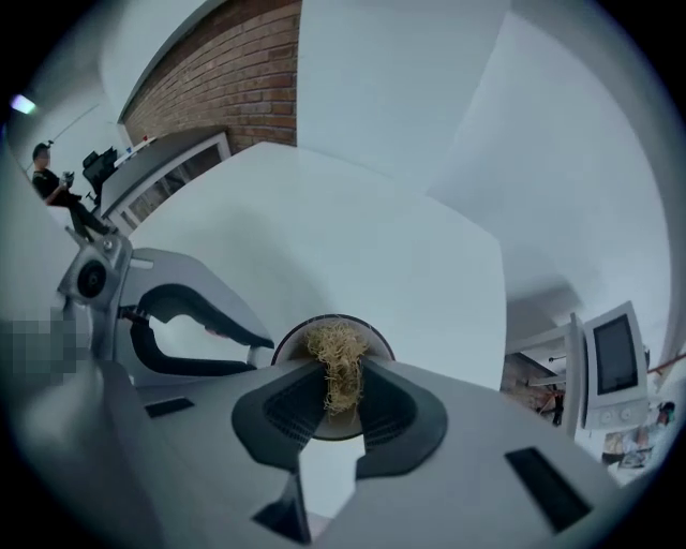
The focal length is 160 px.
The spot at pixel column 343, row 395 lies at roughly 0.094 m from the camera.
The spot at pixel column 474, row 163 has a depth from the camera of 0.289 m.
Measured in 3D, the distance from the spot at pixel column 353, row 125 to the spot at pixel column 333, row 296 is 0.415 m.
In this image, the depth of the spot at pixel column 488, row 203 is roughly 0.345 m.
